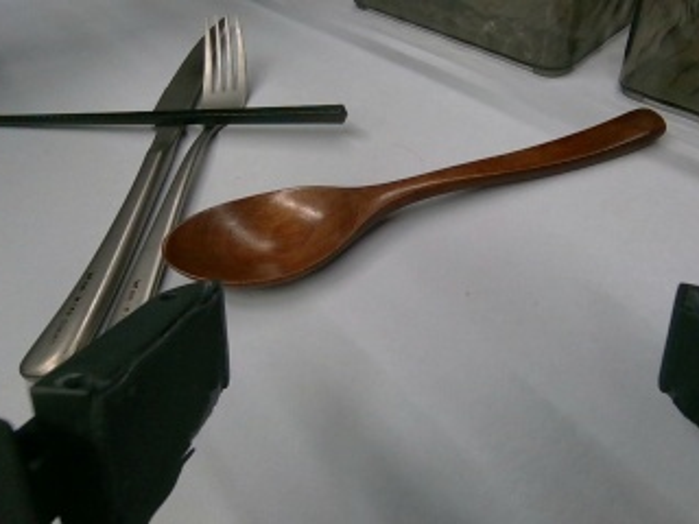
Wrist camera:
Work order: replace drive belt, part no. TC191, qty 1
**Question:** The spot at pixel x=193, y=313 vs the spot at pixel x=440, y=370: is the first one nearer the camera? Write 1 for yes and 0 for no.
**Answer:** 1

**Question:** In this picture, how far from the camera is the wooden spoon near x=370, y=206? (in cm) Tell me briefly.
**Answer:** 16.1 centimeters from the camera.

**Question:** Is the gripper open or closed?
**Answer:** It is open.

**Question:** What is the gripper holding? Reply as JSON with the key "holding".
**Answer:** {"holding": null}

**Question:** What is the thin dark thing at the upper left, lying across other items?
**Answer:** It looks like a dark chopstick.

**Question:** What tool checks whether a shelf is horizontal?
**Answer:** A spirit level

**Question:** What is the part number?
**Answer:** TC191

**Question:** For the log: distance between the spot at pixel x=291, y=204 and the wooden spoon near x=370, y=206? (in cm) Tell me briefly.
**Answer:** 2.7 centimeters or so.

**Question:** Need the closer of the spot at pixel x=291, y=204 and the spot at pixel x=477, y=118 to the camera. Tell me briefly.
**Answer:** The spot at pixel x=291, y=204, I think.

